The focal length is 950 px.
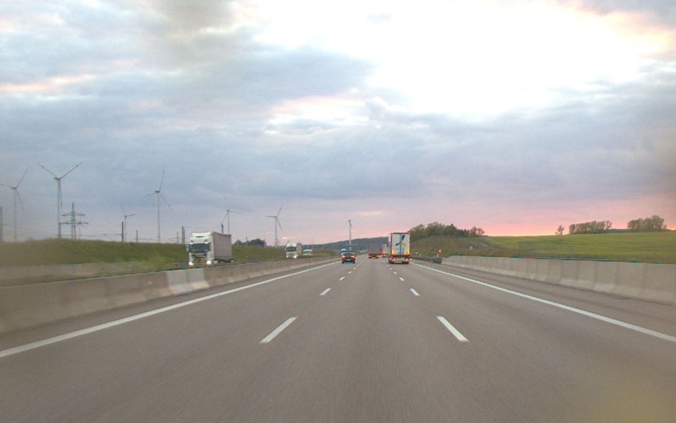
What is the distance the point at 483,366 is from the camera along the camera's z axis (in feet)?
42.3

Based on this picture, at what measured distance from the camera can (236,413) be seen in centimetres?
921

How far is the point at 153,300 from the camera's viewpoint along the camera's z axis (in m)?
28.7

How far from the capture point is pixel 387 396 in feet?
33.5

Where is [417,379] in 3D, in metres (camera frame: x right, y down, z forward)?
(0.98, 1.99, 11.68)

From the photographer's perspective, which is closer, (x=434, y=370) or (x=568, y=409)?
(x=568, y=409)

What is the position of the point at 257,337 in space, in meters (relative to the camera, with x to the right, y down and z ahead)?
(-1.46, 2.20, 17.37)

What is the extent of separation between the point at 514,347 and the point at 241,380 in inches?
226

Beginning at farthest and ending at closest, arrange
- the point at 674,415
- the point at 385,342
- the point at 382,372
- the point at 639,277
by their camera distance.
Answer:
1. the point at 639,277
2. the point at 385,342
3. the point at 382,372
4. the point at 674,415

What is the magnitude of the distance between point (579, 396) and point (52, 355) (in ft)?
27.6

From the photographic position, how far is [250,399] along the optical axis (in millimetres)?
10074

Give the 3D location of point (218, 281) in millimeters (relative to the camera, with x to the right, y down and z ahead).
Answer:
(-5173, 2890, 41428)

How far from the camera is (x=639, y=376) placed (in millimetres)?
11783

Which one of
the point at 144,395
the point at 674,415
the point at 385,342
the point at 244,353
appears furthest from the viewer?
the point at 385,342

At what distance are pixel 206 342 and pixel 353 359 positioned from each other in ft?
12.8

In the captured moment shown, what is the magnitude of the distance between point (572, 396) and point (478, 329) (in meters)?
8.97

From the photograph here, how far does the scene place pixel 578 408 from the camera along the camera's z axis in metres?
9.38

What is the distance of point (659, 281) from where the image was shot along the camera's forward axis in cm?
2970

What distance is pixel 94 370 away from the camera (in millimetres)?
12825

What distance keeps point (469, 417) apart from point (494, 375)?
3.16 metres

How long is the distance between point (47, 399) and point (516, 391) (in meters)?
5.12

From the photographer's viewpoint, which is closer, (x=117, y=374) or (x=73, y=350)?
(x=117, y=374)

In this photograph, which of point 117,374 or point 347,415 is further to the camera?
point 117,374
